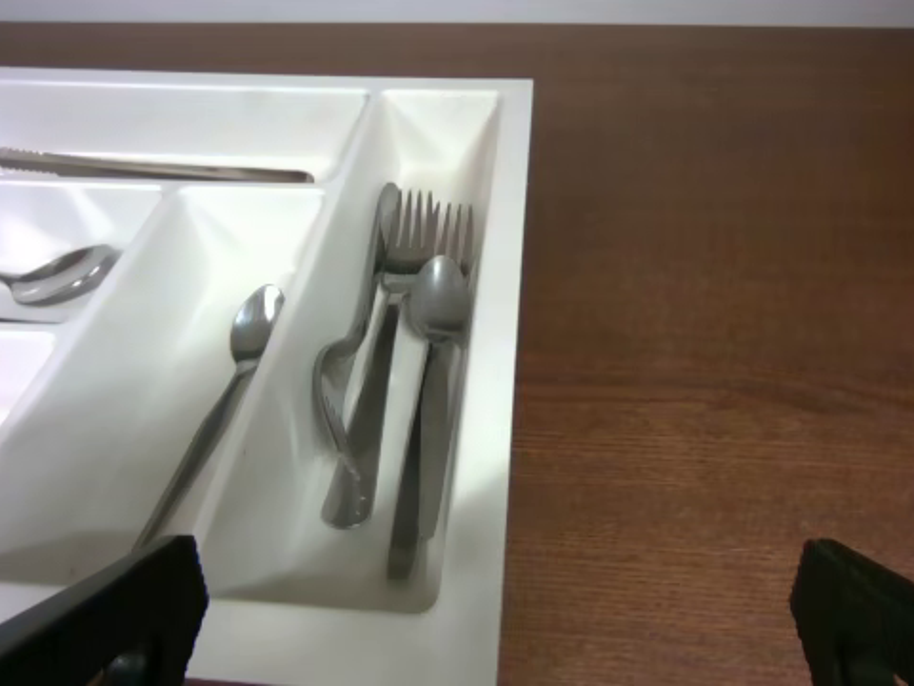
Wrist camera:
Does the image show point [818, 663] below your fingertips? yes
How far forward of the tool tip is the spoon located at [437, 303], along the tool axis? ~0.201 m
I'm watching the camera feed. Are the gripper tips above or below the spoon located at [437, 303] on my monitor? below
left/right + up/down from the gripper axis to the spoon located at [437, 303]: left: 0.027 m; down: 0.035 m
